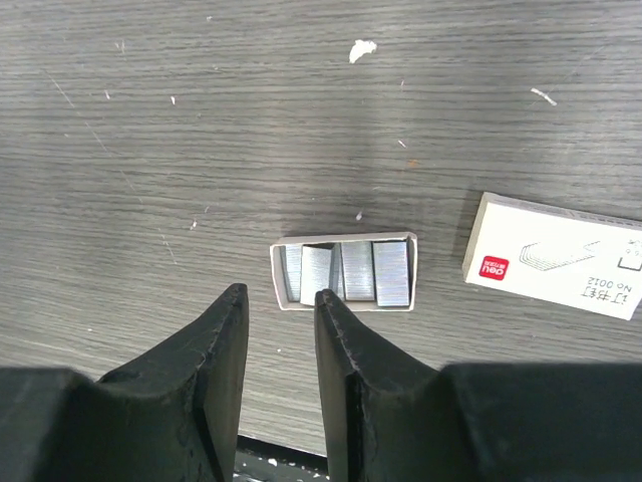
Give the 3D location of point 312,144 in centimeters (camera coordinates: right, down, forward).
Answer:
(-0.4, -3.9, 17.6)

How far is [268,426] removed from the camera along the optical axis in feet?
0.74

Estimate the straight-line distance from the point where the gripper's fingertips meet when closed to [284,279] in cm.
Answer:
4.2

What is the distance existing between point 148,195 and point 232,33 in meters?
0.08

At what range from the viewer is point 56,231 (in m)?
0.22

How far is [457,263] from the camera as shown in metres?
0.17

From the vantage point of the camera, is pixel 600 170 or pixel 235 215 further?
pixel 235 215

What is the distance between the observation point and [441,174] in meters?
0.17

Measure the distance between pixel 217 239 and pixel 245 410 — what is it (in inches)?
3.70

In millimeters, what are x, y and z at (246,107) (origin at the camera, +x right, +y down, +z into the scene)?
(-31, -55, 178)

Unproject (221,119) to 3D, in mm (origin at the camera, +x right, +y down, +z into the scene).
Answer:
(-43, -51, 182)

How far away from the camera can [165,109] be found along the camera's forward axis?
0.19m

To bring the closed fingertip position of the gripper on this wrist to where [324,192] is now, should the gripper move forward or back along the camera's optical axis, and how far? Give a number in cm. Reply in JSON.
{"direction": "forward", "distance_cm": 3.2}

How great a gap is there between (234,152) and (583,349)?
0.526ft

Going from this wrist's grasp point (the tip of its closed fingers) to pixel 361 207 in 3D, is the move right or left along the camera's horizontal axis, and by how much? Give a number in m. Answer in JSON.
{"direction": "right", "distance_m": 0.030}

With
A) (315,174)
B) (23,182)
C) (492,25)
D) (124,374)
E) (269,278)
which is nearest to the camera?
(124,374)

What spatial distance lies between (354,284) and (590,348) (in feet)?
0.30

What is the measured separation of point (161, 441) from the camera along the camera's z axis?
0.166 ft

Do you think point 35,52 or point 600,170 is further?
point 35,52

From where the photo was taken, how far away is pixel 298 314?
20.0 centimetres

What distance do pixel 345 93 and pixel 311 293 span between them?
81mm

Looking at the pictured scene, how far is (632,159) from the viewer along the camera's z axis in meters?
0.15

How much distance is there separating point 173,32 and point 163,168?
58 mm

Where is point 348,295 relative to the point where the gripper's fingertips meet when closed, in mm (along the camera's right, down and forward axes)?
(26, 4, 39)

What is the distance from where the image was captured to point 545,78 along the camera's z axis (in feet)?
0.49

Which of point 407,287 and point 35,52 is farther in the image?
point 35,52

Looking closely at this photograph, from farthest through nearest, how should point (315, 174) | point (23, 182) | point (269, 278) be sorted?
point (23, 182) > point (269, 278) > point (315, 174)
